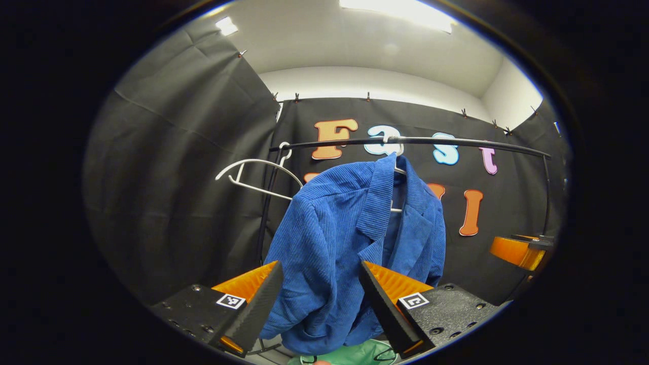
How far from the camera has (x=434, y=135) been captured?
76.7 centimetres

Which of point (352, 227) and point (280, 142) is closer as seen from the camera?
point (352, 227)

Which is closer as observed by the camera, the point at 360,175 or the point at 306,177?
the point at 360,175

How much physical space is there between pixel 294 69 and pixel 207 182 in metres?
2.53

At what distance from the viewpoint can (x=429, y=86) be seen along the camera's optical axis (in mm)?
1582

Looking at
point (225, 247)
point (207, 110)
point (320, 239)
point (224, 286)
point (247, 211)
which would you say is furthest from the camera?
point (247, 211)

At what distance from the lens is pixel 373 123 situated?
35.62 inches

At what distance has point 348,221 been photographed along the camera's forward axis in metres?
0.29

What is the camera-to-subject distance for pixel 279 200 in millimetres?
982

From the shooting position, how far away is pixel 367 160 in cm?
83.8

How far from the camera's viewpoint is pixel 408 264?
0.26m

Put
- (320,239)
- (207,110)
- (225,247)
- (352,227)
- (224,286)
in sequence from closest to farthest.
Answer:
(224,286), (320,239), (352,227), (207,110), (225,247)

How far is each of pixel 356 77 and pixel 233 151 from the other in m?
2.03

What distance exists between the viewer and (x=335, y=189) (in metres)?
0.28

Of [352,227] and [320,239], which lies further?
[352,227]

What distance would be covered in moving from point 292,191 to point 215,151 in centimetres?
52.3

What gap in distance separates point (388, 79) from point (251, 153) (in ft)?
6.96

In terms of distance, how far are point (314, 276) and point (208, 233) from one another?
65.5 cm

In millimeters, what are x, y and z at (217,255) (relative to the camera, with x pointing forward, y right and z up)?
(619, -542, -412)

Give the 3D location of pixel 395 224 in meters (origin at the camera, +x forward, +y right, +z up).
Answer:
(0.309, 0.150, -0.095)

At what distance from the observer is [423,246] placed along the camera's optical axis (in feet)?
0.89

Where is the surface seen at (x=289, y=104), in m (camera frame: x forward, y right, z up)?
(1.158, -0.278, 0.740)

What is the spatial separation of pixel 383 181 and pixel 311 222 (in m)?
0.16
